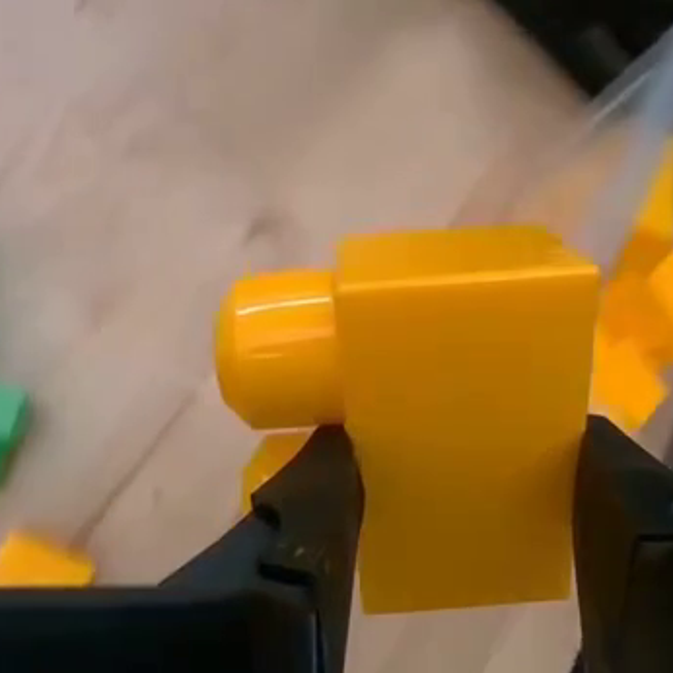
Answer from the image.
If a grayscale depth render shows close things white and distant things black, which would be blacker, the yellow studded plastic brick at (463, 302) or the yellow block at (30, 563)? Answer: The yellow block.
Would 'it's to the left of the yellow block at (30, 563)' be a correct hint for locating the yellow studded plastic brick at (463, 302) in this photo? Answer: No.
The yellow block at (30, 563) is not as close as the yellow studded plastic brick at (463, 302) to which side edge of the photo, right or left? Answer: Right.
